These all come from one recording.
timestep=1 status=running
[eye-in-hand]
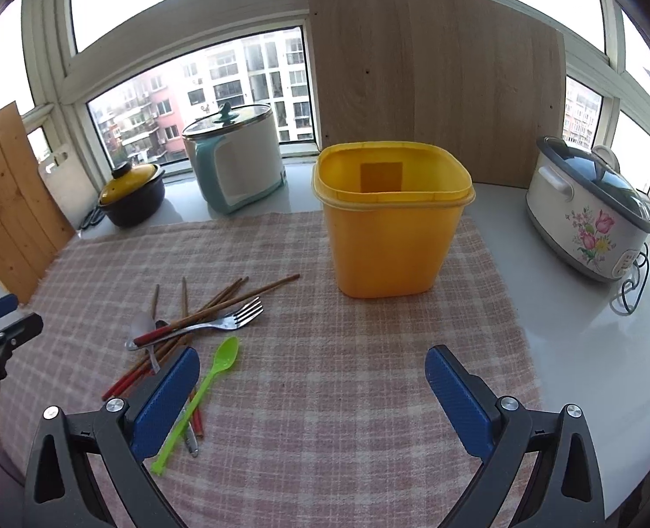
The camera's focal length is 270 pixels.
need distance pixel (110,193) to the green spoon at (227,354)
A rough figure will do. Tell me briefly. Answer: Approximately 44 cm.
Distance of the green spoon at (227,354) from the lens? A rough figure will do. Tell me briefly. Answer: That's 25 cm.
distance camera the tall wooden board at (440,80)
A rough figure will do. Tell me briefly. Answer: It's 37 cm away.
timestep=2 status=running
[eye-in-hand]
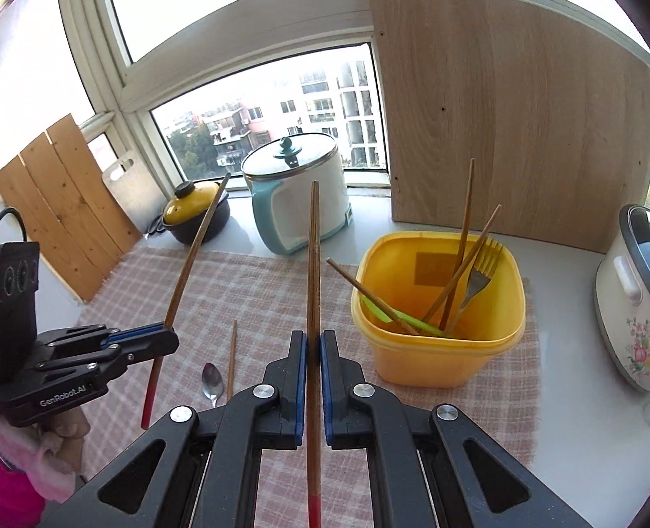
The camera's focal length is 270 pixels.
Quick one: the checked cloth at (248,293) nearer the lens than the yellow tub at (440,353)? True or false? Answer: false
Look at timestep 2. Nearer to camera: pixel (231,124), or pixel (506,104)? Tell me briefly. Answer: Closer: pixel (506,104)
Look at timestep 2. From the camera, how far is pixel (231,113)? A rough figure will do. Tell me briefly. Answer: 55 cm from the camera.
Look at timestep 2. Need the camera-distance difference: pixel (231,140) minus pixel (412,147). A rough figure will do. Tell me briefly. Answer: Around 24 cm deeper.
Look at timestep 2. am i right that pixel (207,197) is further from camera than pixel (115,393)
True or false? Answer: true
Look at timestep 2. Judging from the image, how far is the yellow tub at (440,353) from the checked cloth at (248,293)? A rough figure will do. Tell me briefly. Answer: Straight line: 33 cm.
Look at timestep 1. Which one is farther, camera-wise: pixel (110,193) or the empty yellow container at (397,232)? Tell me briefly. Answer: Pixel (110,193) is further away.
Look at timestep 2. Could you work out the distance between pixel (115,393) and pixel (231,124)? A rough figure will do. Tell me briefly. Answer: About 65 cm, straight-line.
